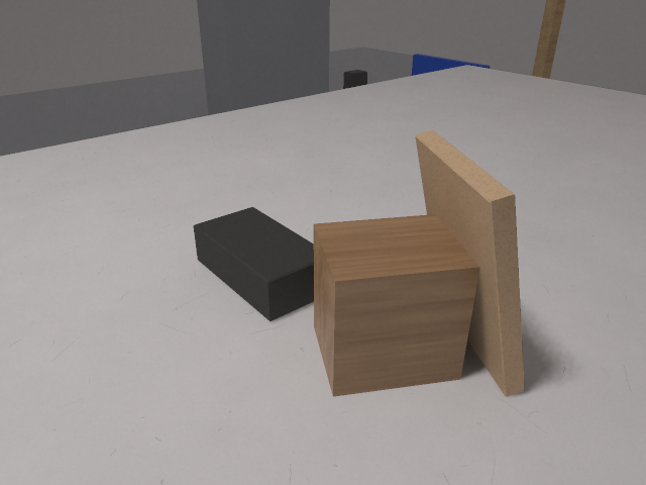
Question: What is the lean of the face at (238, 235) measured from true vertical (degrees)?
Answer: About 90°

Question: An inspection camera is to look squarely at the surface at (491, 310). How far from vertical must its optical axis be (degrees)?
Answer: About 76°

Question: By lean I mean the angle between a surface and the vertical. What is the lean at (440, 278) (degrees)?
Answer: About 0°

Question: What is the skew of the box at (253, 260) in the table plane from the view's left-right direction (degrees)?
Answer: About 51°

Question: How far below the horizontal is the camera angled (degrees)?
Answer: About 29°

